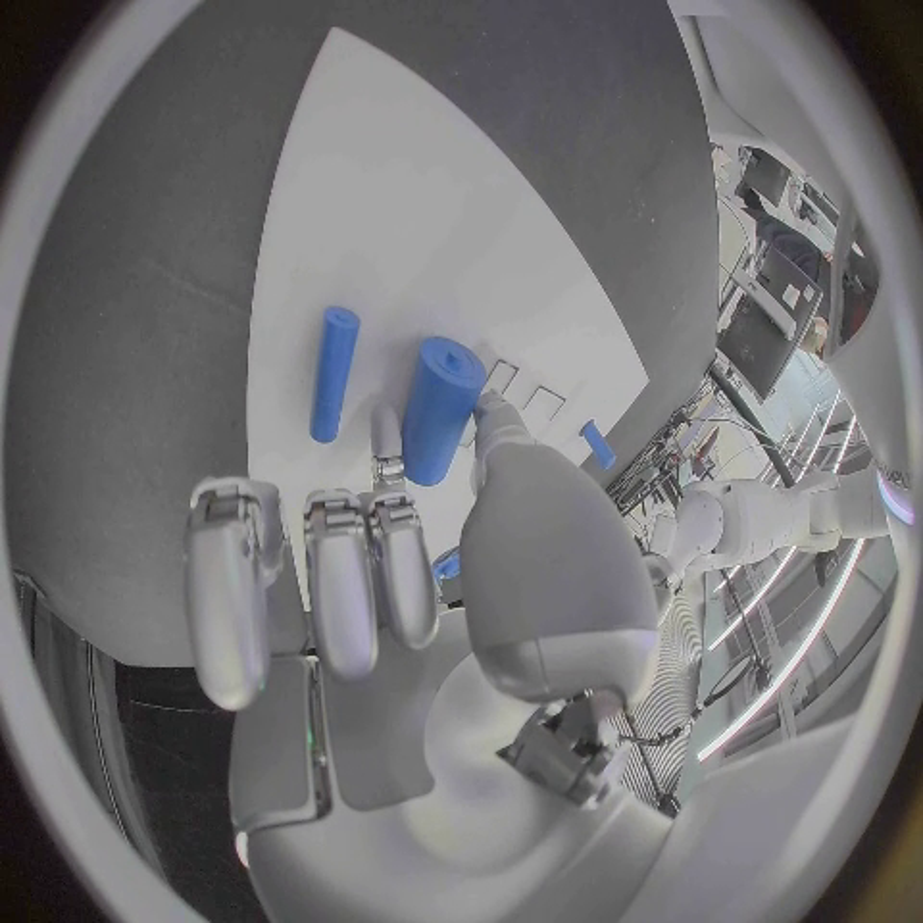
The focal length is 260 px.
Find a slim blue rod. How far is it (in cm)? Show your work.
Position in the image: (333, 372)
Edge pixels: (326, 443), (343, 308)
Apparent size = √((343 - 326)² + (443 - 308)²) = 136 px
Actual size ≈ 5.3 cm
Depth = focal length × actual size / apparent size = 260 × 5.3 / 136 = 10.1 cm
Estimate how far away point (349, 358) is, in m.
0.096
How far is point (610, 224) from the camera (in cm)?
11.8
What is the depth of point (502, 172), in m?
0.083
